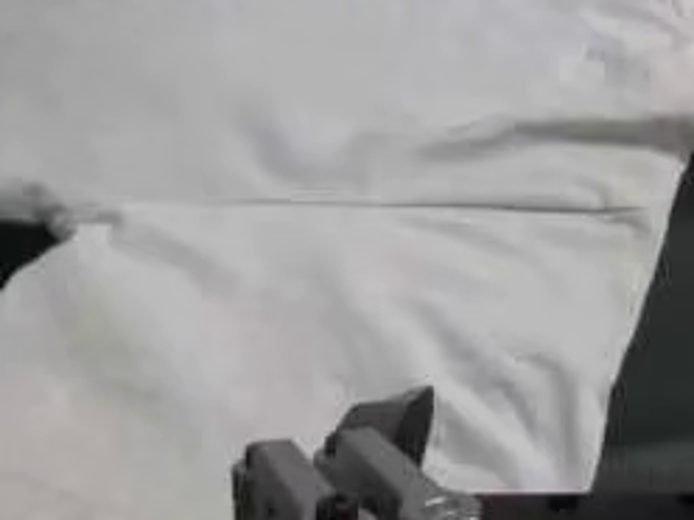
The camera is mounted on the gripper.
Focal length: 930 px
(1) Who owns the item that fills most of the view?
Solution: The photo can't show who owns it.
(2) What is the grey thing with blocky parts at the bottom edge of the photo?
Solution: a robot gripper
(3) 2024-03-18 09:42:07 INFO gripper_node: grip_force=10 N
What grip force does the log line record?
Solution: The log line records a grip force of 10 N.
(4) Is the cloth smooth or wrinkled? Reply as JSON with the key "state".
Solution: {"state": "wrinkled"}
(5) How far apart, point to point, are the spot at (281, 23) and pixel (65, 518)?
Solution: approx. 25.9 centimeters
